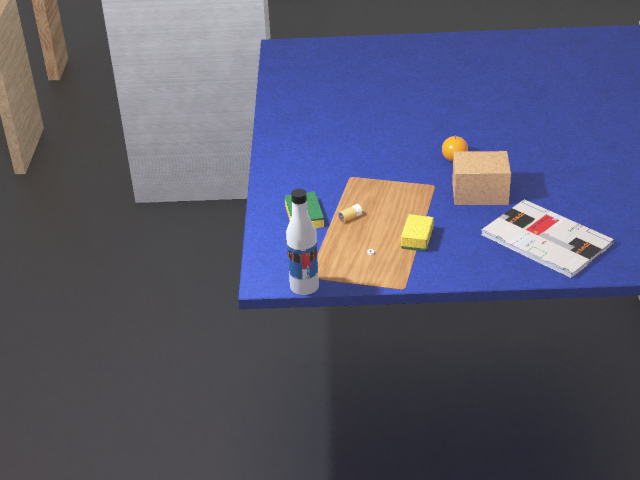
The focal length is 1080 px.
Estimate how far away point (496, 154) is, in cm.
245.9
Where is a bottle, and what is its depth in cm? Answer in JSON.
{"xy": [302, 247], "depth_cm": 213.7}
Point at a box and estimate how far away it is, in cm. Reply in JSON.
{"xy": [481, 178], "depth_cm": 240.5}
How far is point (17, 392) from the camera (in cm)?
306.7
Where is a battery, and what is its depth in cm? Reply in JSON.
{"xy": [350, 213], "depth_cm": 240.1}
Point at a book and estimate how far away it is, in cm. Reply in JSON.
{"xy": [547, 238], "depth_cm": 231.2}
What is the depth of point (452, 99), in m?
2.852
